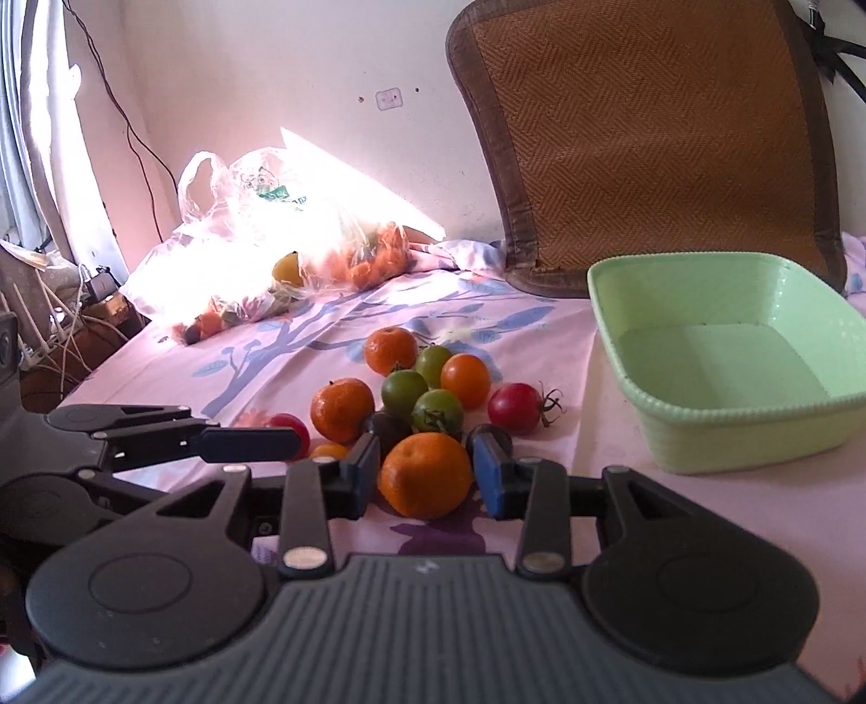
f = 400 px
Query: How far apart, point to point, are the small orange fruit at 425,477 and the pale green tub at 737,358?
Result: Approx. 21.0 cm.
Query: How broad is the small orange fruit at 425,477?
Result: Approx. 4.0 cm.
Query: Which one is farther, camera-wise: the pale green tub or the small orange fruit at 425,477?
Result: The pale green tub.
